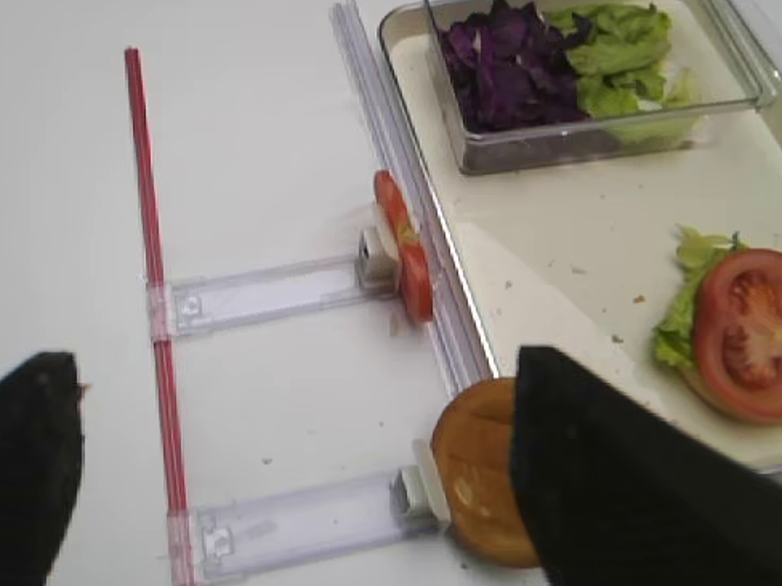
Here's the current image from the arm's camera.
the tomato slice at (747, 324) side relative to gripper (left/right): right
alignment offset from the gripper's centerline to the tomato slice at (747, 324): right by 24.8 centimetres, then down by 13.8 centimetres
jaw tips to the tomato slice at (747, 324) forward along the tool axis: 27.3 centimetres
